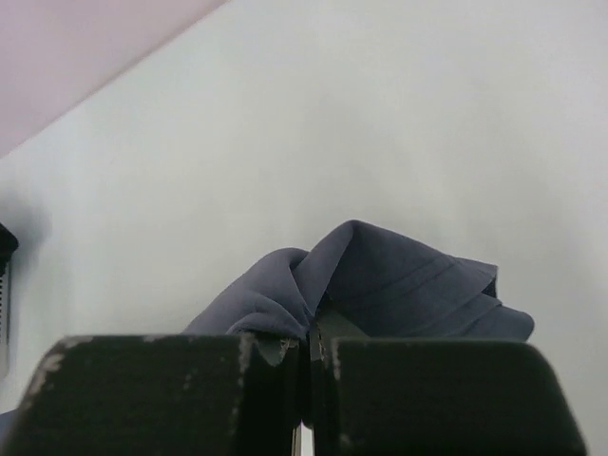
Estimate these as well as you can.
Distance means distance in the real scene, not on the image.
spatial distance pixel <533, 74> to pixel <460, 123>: 76 mm
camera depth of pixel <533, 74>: 345 mm
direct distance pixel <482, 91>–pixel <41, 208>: 661 mm
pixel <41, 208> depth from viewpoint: 601 mm
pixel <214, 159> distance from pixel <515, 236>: 353 mm
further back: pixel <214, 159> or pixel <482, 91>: pixel <214, 159>
